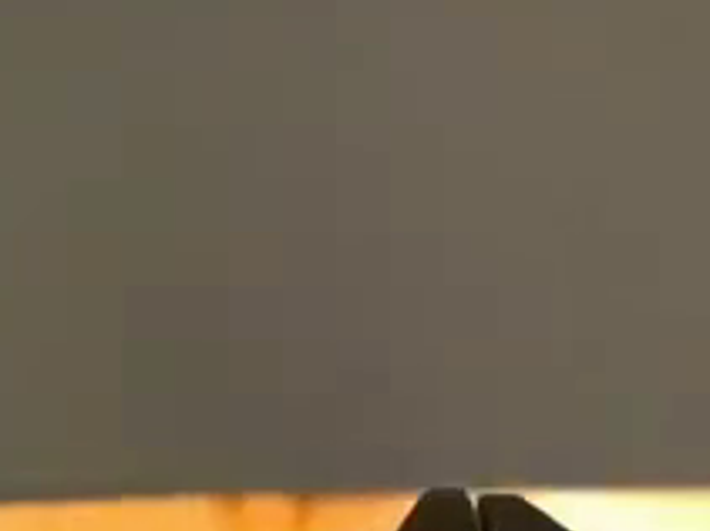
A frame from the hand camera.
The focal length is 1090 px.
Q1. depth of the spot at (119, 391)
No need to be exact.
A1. The spot at (119, 391) sits about 6 in away.

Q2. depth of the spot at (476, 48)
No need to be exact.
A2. The spot at (476, 48) sits about 7 in away.

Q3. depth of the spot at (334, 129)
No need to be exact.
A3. The spot at (334, 129) sits about 6 in away.

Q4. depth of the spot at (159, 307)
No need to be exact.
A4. The spot at (159, 307) sits about 6 in away.

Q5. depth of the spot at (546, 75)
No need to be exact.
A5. The spot at (546, 75) sits about 7 in away.

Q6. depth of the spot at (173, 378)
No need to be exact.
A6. The spot at (173, 378) sits about 6 in away.

